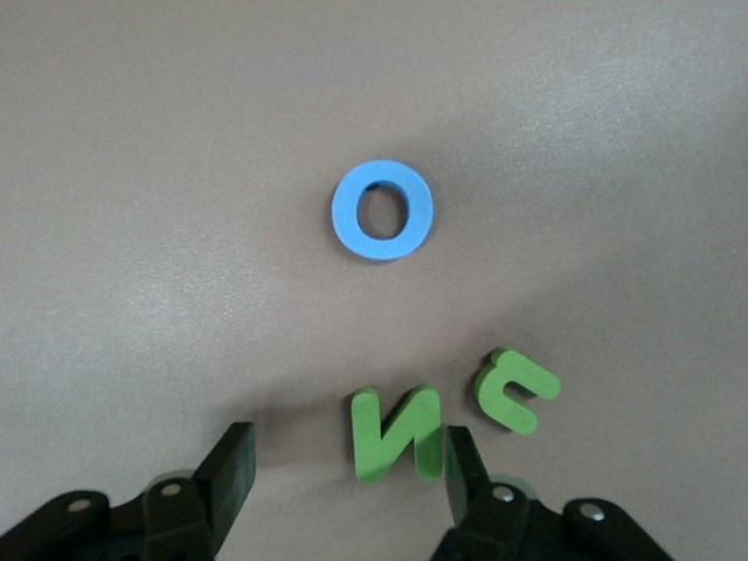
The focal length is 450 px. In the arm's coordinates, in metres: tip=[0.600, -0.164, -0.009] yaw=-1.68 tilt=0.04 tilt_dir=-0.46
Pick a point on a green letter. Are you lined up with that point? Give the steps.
Green letter: at (416, 421)
Where the gripper would land: (349, 456)
Gap right in the image ≈ 0.023 m
Gap up in the image ≈ 0.017 m
Image right, in the arm's axes = (cos(yaw), sin(yaw)) = (cos(-1.68), sin(-1.68)) = (-0.109, -0.994)
Image up, in the arm's axes = (-sin(yaw), cos(yaw)) = (0.994, -0.109)
Move = gap right × image right + gap up × image up = 0.023 × (-0.109, -0.994) + 0.017 × (0.994, -0.109) = (0.014, -0.025) m
Target = tip + move = (0.600, -0.164) + (0.014, -0.025) = (0.614, -0.189) m
Distance to move = √(0.014² + (-0.025)²) = 0.029 m
Lined up (within 0.02 m)? 0.029 ≥ 0.02, so no
